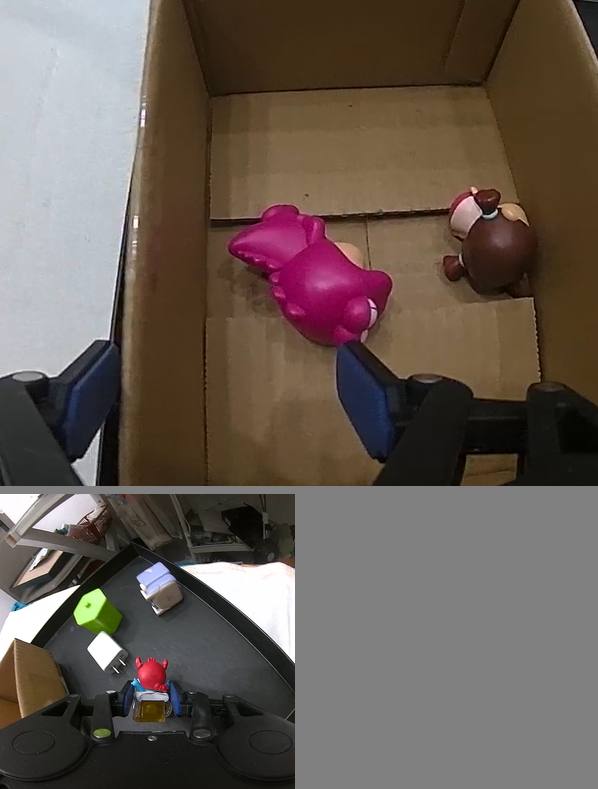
Input: What distance is the cardboard box @ (158, 168) from the camera at? Give it in inches. Digits only.
Output: 6.2
Input: What distance is the pink toy @ (310, 278) from the camera at? Give it in inches. Digits only.
Output: 7.4
Input: What distance is the brown figurine @ (495, 244) from the camera at? Give it in inches. Digits only.
Output: 7.8
Input: What distance is pixel (546, 290) from the camera at? Give it in inches. Digits only.
Output: 7.9
Input: What distance is pixel (9, 461) from the camera at? Give it in inches. Digits only.
Output: 2.6
